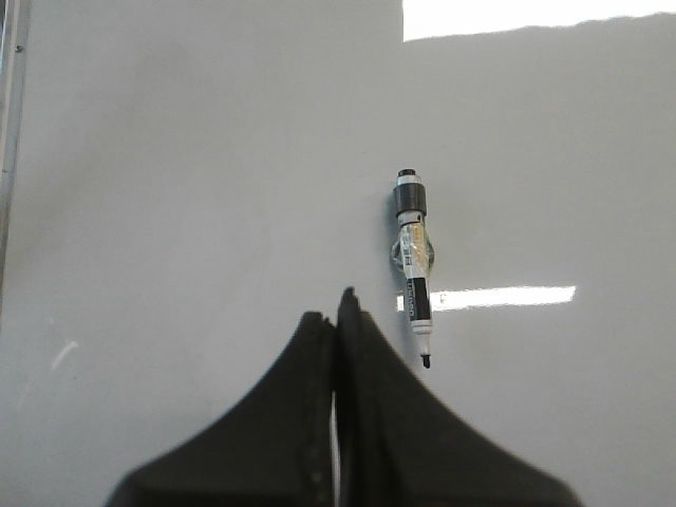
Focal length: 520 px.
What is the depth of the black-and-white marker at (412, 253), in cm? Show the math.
True size ≈ 11.5 cm
Edge pixels: (412, 169), (412, 331)
Apparent size = 331 − 169 = 162 px
Distance = focal length × true size ÷ apparent size = 520 × 11.5 ÷ 162 = 36.9 cm
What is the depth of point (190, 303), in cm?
38.3
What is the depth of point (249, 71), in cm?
41.8
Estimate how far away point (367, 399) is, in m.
0.082
